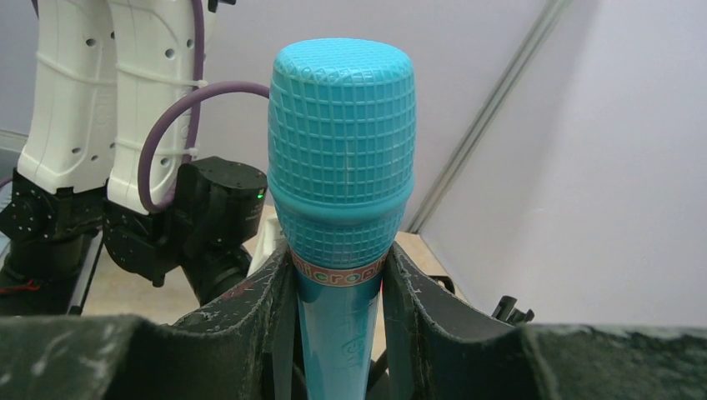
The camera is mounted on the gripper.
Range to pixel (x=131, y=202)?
11.7 inches from the camera.
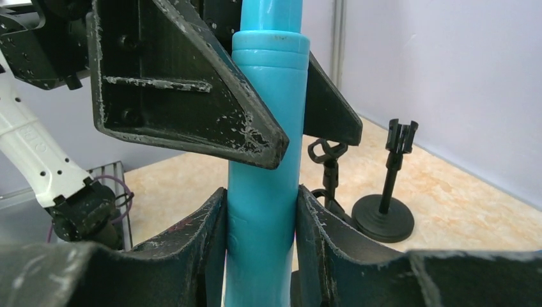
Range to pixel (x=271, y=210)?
4.5 inches from the camera.
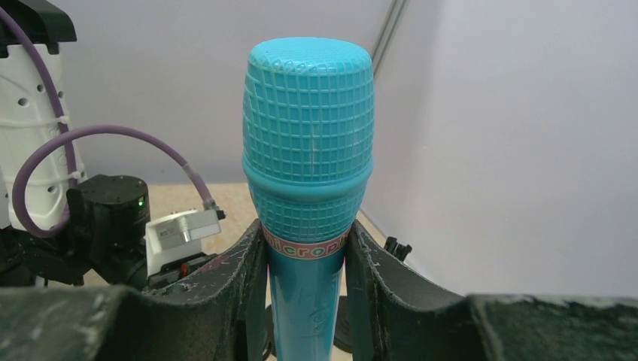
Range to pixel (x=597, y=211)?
21.4 inches from the camera.
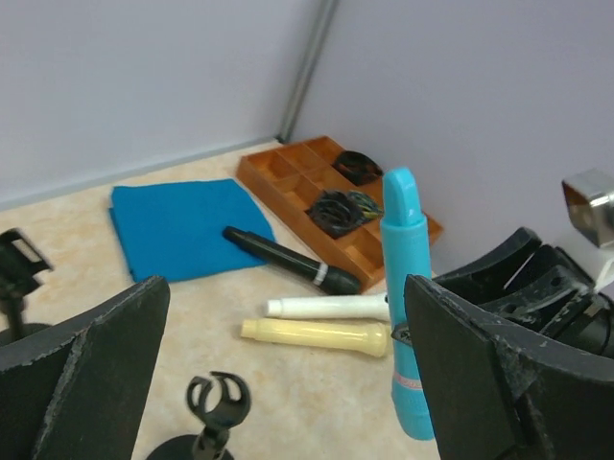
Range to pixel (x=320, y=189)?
33.3 inches from the camera.
